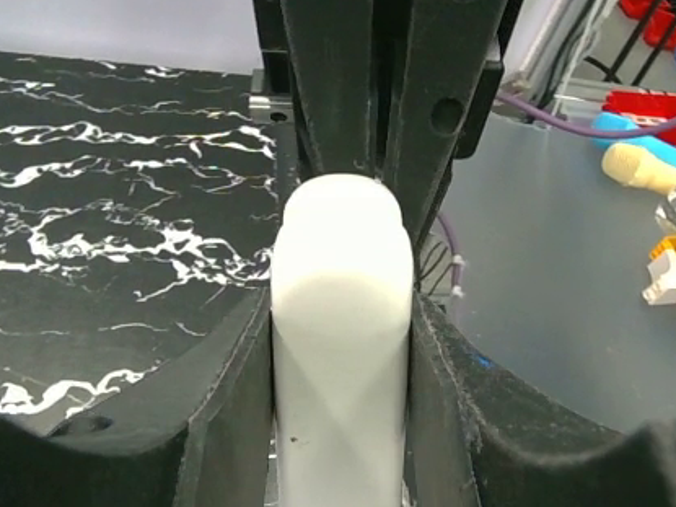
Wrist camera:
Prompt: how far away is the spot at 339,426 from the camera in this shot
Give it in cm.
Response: Roughly 13.1cm from the viewpoint.

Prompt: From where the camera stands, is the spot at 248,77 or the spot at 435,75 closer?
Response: Going with the spot at 435,75.

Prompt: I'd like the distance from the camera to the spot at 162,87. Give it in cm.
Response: Estimated at 69.8cm.

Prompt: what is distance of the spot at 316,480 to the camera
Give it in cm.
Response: It's roughly 13.8cm from the lens.

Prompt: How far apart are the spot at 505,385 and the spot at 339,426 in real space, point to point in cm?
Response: It comes to 5.0cm.

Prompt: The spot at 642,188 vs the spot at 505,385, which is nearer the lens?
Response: The spot at 505,385 is closer.

